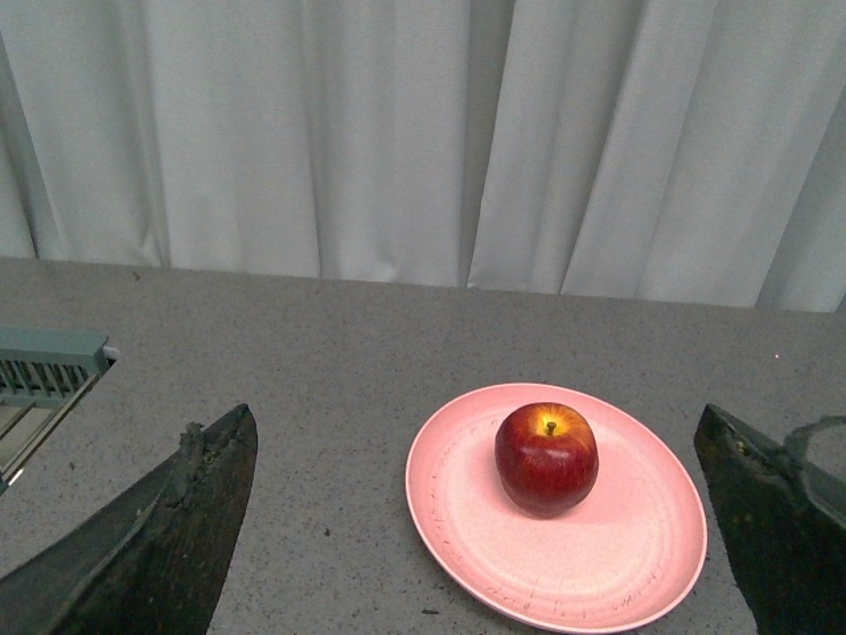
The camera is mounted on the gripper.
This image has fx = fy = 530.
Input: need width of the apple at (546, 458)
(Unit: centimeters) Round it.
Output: 7cm
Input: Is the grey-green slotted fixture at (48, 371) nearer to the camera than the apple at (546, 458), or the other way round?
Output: the apple
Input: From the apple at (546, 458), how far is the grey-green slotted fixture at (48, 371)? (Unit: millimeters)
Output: 543mm
